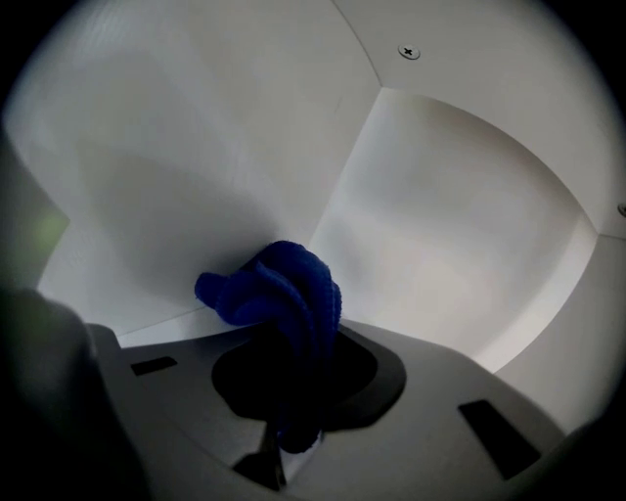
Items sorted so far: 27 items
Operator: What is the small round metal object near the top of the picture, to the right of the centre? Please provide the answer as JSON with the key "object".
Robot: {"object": "screw"}
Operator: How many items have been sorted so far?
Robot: 27 items
Operator: Straight-line distance, the bunched blue cloth at (276,289) to pixel (244,314), in inches? Answer in JSON.
Robot: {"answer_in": 1.2}
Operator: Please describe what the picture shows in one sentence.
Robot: The picture, darkened at its corners, shows a bunched blue cloth at a dark gripper in front of plain white panels, one of which has a curved cut-out edge.
Operator: Which one's nearer, pixel (442,190) or pixel (203,229)? Answer in JSON.
Robot: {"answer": "pixel (203,229)"}
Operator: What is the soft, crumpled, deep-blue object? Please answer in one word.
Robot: Cloth
